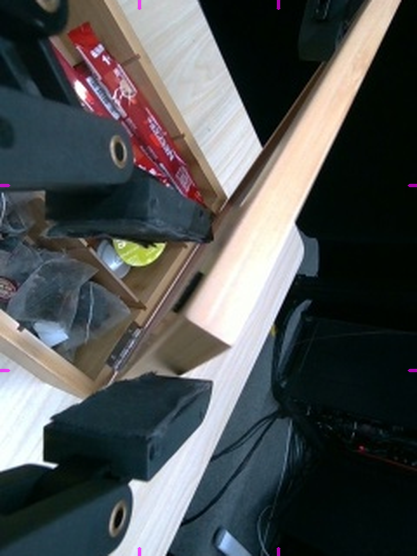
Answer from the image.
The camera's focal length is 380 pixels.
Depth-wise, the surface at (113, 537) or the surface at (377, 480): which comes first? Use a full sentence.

Between the surface at (377, 480) and the surface at (113, 537), the nearer to the camera turns out to be the surface at (113, 537).

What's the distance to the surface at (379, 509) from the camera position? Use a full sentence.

Looking through the camera, the surface at (379, 509) is about 163 centimeters away.

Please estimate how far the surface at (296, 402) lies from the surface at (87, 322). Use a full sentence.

The vector from the surface at (296, 402) to the surface at (87, 322) has a length of 170 centimeters.

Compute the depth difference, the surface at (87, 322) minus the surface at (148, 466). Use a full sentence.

Depth-wise, the surface at (87, 322) exceeds the surface at (148, 466) by 20 centimeters.

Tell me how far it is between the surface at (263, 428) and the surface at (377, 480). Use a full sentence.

The surface at (263, 428) and the surface at (377, 480) are 61 centimeters apart.

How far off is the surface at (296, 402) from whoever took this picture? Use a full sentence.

Relative to the camera, the surface at (296, 402) sits at a depth of 180 centimeters.

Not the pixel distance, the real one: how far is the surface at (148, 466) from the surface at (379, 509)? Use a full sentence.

As the crow flies, the surface at (148, 466) to the surface at (379, 509) is 199 centimeters.

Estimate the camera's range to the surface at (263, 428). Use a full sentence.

Measured from the camera, the surface at (263, 428) is 184 centimeters away.

